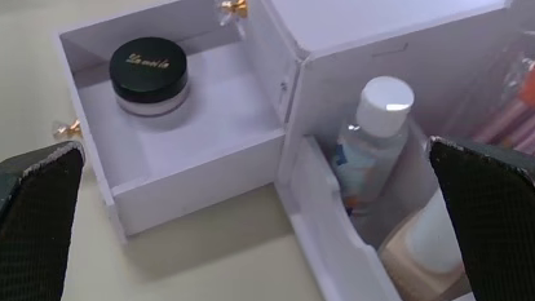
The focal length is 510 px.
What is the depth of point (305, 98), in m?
0.255
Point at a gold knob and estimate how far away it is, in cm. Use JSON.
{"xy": [239, 7], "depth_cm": 30.5}
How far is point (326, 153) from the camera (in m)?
0.295
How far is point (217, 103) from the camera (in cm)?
35.8
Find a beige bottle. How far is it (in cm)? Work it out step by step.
Pixel: (420, 255)
Edge pixels: (407, 218), (447, 299)
Span in the image = √((447 - 407)² + (299 - 218)²) = 90 px
Real span ≈ 3.7 cm
Distance = focal length × real span / span in the image = 510 × 3.7 / 90 = 21.0 cm
